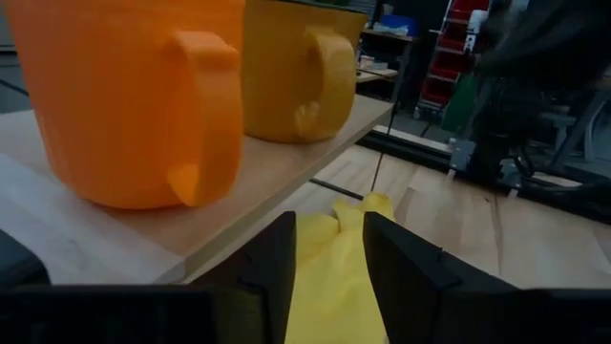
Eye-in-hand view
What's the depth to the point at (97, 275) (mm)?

107 mm.

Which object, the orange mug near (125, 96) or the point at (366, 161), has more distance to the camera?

The point at (366, 161).

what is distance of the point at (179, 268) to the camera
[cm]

12.0 cm.

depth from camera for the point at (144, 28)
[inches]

4.1 in.

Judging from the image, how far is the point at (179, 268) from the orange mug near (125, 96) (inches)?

2.6 in.

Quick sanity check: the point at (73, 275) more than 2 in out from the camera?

Yes.

